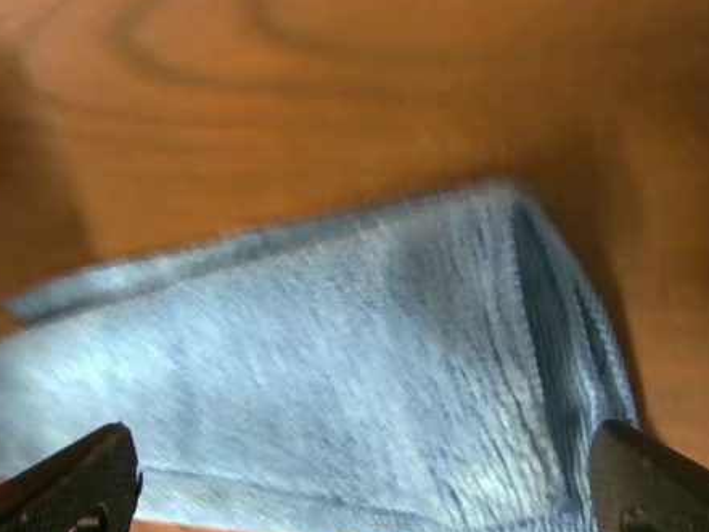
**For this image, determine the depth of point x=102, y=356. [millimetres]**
around 239 mm

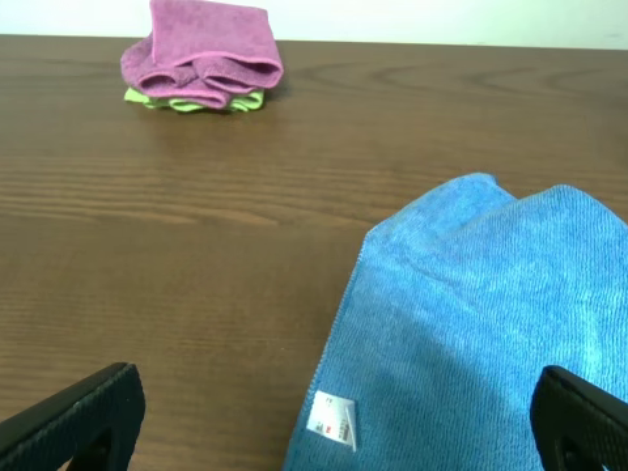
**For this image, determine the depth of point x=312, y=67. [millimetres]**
around 508 mm

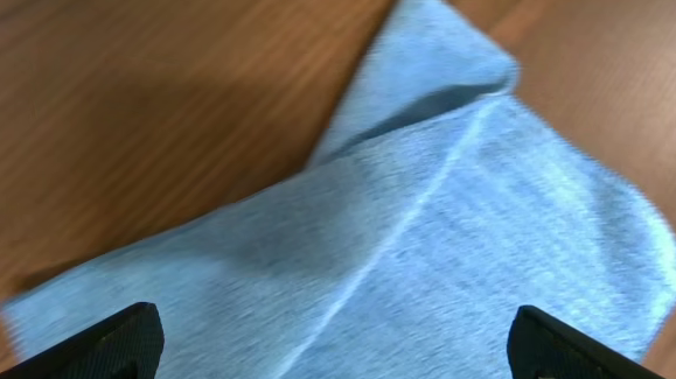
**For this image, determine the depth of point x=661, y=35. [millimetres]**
around 246 mm

